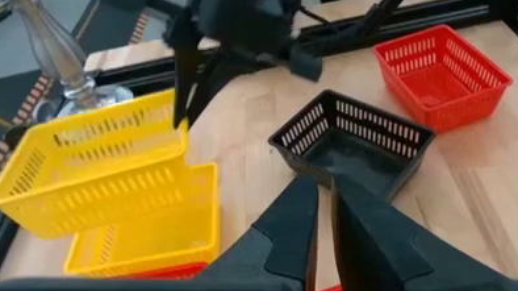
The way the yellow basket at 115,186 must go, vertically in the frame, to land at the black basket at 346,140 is up.
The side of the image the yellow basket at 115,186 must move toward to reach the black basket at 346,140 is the right.
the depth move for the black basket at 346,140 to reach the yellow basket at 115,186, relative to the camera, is closer
